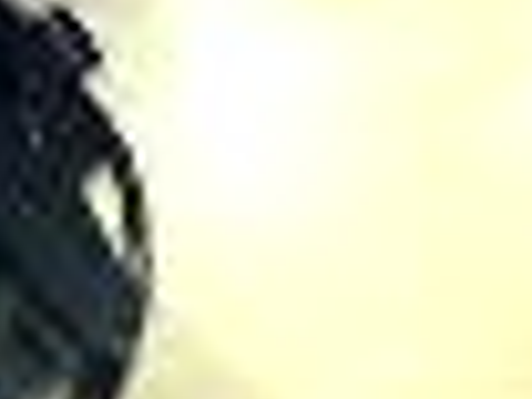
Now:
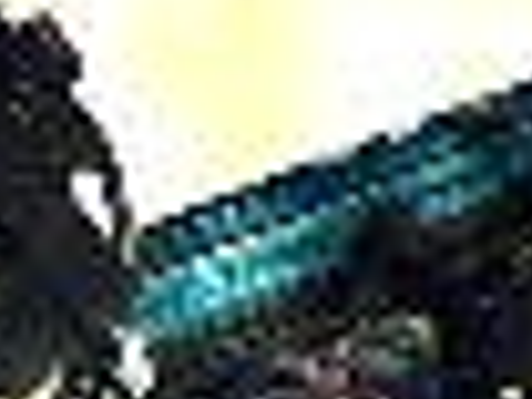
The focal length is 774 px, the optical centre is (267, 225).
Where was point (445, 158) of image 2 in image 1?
out of view
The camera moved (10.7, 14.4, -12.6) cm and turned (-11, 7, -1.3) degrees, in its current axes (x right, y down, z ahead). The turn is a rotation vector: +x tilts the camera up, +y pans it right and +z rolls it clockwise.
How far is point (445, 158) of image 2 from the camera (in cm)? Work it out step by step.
In image 1: out of view, so can't triangulate
Estimated depth ≈ 46.8 cm
